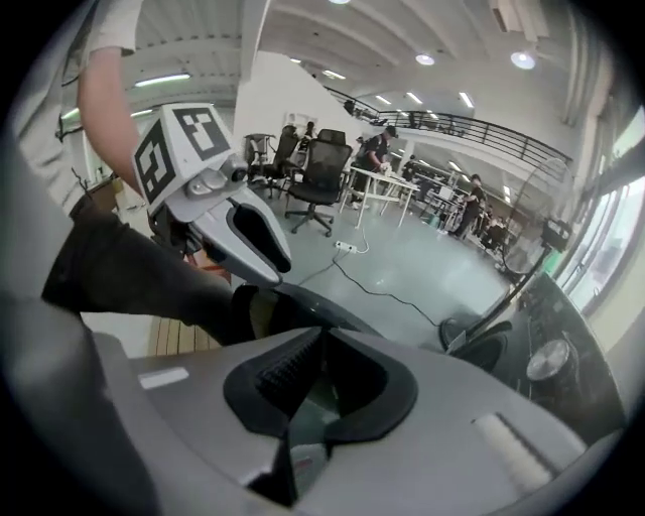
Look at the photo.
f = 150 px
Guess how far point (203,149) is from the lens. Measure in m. 0.09
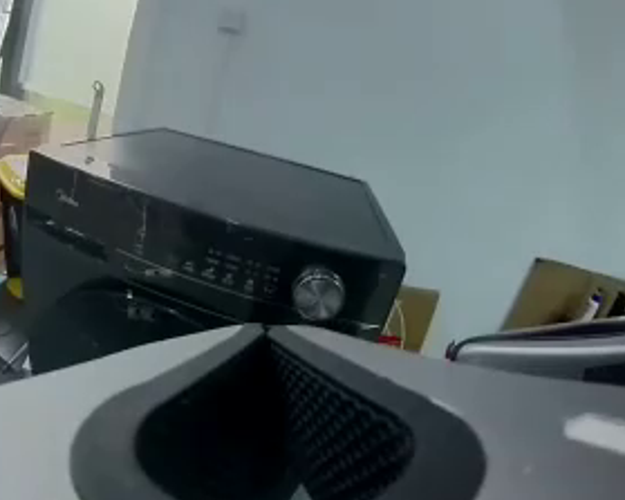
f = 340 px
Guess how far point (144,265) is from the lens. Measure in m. 0.44
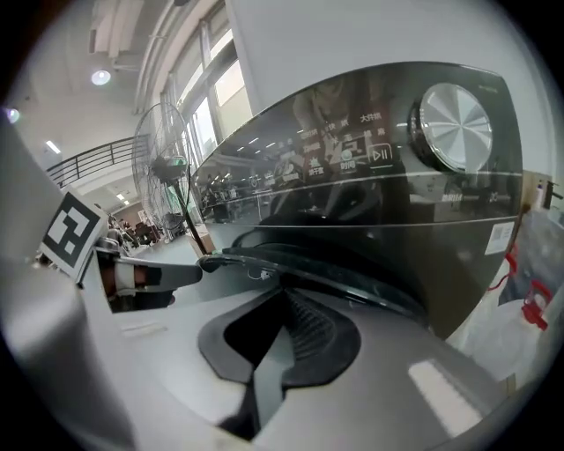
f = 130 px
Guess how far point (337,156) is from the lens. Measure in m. 0.09
